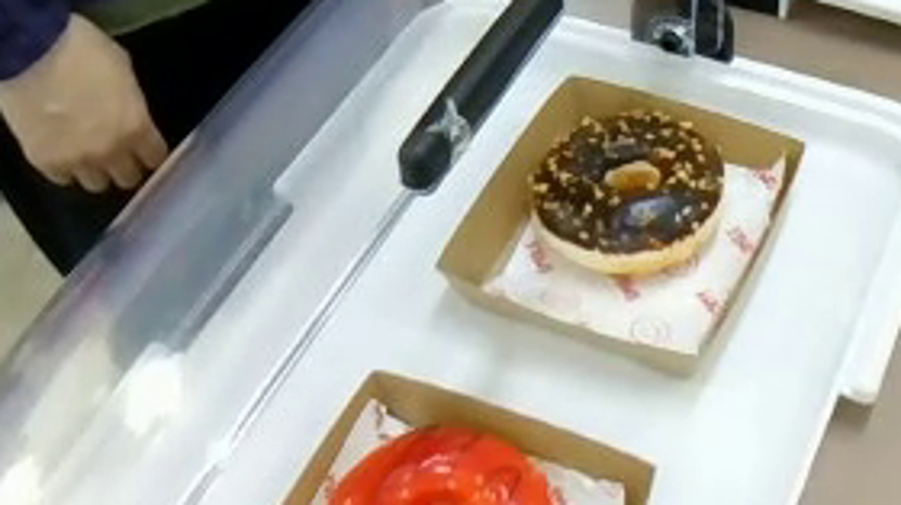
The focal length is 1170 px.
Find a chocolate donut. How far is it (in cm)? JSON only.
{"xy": [629, 188], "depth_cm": 55.2}
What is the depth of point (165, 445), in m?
0.305
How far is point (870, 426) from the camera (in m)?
0.495
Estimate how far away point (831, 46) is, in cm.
64.6
